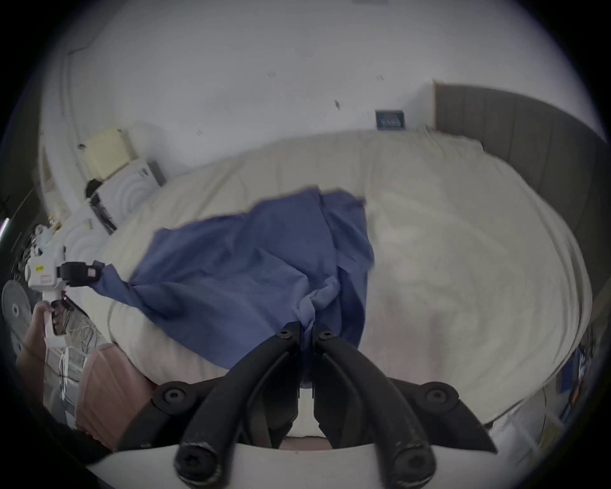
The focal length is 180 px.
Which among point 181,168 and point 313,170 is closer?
point 313,170

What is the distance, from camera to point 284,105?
862 mm

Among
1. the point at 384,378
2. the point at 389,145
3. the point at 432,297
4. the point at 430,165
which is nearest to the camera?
the point at 384,378

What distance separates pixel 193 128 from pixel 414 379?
156.0cm

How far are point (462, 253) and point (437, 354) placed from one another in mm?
141

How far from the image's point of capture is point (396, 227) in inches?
9.52

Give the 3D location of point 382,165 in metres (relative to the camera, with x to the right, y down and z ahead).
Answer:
(0.181, -0.186, 0.373)

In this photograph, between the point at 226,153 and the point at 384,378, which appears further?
the point at 226,153

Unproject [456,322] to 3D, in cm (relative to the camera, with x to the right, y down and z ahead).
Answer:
(15.8, 8.1, 13.4)

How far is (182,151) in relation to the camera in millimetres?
1081

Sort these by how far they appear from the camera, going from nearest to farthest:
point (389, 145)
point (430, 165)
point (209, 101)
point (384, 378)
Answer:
point (384, 378) < point (430, 165) < point (389, 145) < point (209, 101)

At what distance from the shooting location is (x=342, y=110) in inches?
33.66

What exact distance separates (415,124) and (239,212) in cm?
87.0

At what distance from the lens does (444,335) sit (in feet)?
0.431

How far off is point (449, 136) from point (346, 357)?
81.8 cm

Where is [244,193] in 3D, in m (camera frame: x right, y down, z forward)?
(-0.148, -0.125, 0.414)

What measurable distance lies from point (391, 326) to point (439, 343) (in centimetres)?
5.6

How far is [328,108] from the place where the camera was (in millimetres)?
857

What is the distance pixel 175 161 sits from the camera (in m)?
1.143

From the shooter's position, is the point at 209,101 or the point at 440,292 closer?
the point at 440,292

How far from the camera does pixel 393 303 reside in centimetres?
17.2

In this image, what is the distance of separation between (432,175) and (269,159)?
488 mm

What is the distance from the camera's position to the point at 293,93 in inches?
31.80
